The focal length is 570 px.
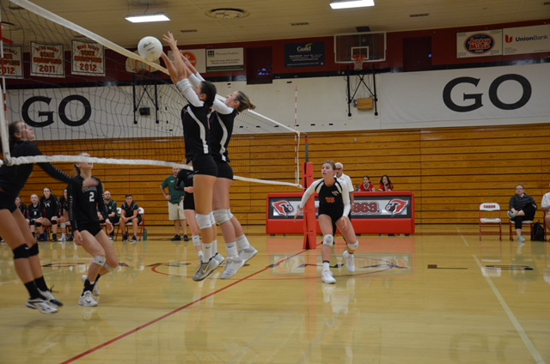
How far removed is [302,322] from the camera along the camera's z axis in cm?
543

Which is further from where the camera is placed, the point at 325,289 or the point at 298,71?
the point at 298,71

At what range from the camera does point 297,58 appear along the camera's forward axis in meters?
20.3

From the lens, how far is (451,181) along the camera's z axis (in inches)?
764

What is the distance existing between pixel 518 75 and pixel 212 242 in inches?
624

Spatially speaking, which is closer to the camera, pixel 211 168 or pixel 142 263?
pixel 211 168

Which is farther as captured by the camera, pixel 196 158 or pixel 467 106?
pixel 467 106

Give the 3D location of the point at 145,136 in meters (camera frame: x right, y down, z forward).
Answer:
(-4.58, -1.60, 20.31)

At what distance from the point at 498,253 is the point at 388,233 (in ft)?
14.9

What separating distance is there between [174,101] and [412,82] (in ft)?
27.3

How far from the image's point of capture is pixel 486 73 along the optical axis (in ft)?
62.5

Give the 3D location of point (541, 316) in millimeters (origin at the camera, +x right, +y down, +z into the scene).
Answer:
(2629, 1325, 5648)

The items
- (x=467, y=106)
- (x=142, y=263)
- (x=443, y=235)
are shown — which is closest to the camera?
(x=142, y=263)

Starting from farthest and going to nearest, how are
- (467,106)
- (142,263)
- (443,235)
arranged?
(467,106) > (443,235) > (142,263)

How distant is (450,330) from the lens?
5.07 m

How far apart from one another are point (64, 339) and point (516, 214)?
12.4 meters

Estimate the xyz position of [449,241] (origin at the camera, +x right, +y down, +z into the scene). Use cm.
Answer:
(430, 147, 1409)

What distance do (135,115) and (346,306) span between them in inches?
629

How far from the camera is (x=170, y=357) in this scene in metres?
4.30

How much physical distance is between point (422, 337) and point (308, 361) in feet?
3.96

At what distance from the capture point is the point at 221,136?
618cm

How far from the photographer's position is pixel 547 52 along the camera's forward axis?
18.6 meters

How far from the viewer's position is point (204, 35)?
20172mm
